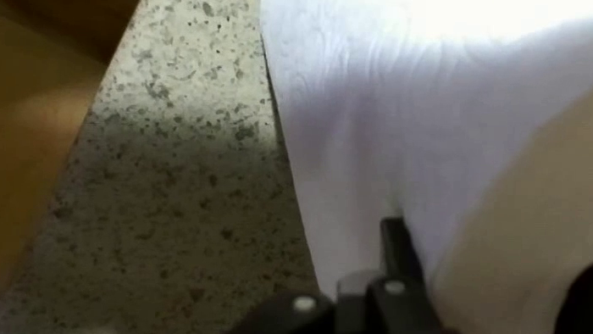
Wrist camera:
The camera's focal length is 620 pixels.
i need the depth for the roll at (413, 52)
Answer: 15.4 cm
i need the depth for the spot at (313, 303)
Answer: 11.9 cm
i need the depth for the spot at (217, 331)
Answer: 47.2 cm
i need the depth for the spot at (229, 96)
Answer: 40.8 cm
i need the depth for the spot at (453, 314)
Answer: 12.6 cm
